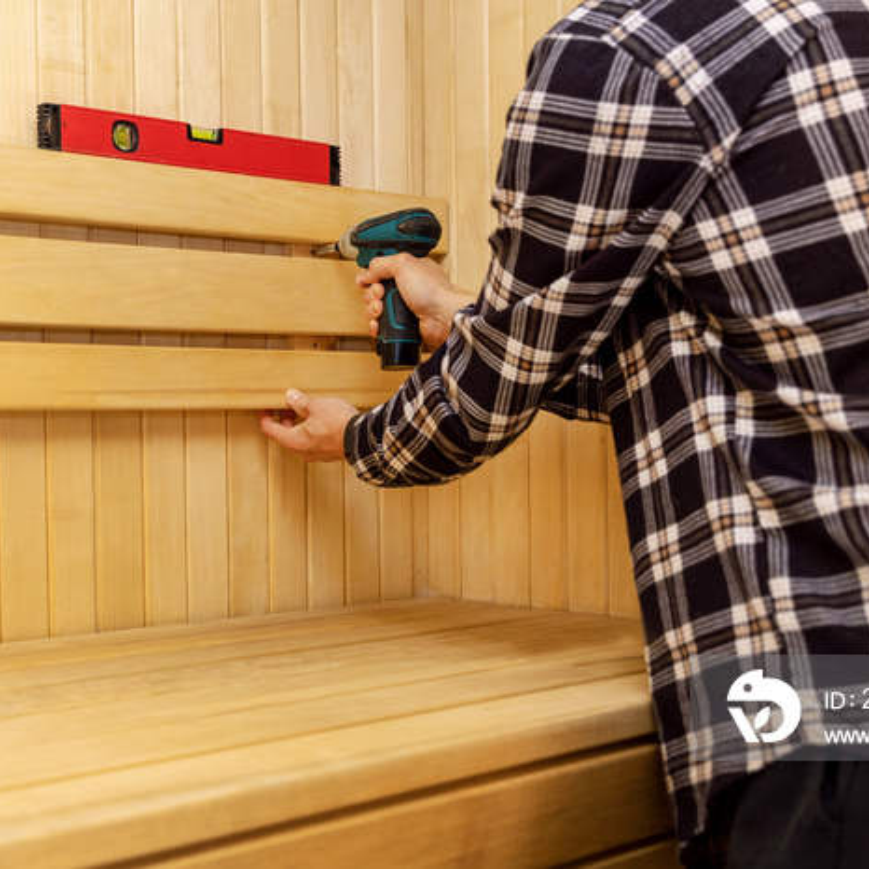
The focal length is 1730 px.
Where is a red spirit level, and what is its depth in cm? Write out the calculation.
Position in the image: (183, 144)
Edge pixels: (38, 125), (340, 166)
Apparent span = sqrt((340 - 38)^2 + (166 - 125)^2) = 305 px
Physical span: about 36.1 cm
Depth = focal length * physical span / apparent span = 1730 * 36.1 / 305 = 204.8 cm
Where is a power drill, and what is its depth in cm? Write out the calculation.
Position in the image: (385, 245)
Edge pixels: (386, 215), (398, 370)
Apparent span = sqrt((398 - 386)^2 + (370 - 215)^2) = 155 px
Physical span: about 18.5 cm
Depth = focal length * physical span / apparent span = 1730 * 18.5 / 155 = 206.5 cm
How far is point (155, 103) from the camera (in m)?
2.063
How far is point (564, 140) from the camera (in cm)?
148.9
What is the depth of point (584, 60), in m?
1.489
